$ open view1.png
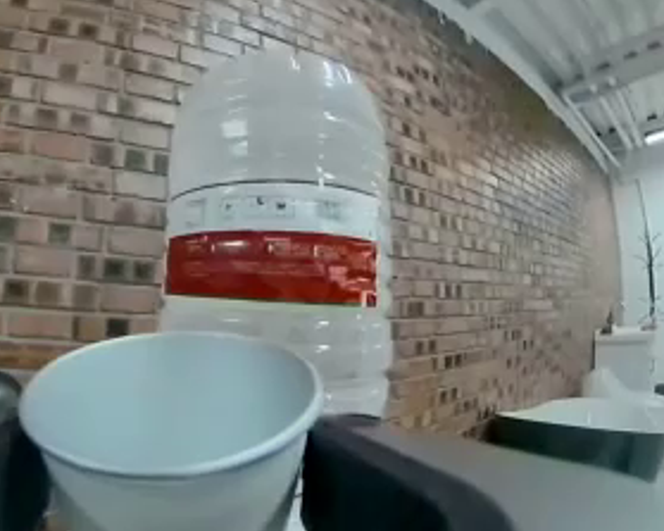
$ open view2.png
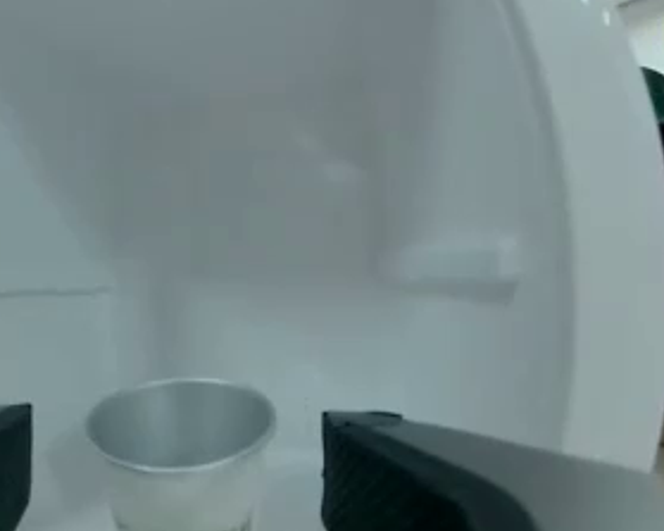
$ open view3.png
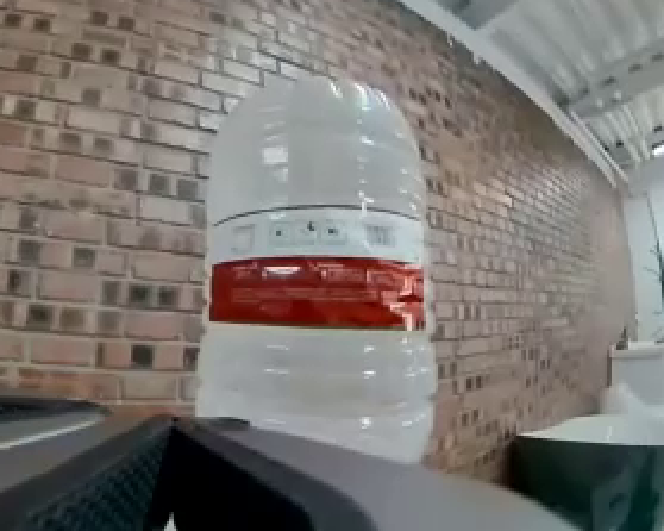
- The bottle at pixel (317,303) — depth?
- 28.0 cm
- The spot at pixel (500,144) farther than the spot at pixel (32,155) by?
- 126.3 cm
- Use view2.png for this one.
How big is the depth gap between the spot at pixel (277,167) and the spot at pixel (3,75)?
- 14.3 cm
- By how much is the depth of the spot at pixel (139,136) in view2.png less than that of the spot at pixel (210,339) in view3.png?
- 8.8 cm
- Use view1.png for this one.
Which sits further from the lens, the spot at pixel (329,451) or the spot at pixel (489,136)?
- the spot at pixel (489,136)
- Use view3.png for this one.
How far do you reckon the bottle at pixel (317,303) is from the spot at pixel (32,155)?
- 61.2 cm
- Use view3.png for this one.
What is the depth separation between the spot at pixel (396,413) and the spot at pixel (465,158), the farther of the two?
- 117.2 cm
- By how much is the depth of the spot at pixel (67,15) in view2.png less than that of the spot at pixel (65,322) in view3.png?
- 37.6 cm
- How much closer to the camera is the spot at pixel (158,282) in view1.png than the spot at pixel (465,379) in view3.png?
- 61.8 cm
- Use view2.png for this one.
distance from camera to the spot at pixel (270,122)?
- 25.3 cm
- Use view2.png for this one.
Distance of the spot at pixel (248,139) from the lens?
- 25.2 cm
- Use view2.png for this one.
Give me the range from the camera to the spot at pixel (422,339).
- 27.9 cm
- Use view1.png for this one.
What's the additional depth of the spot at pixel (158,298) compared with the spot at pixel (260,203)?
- 36.6 cm
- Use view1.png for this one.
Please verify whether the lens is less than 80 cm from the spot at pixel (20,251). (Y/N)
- Y
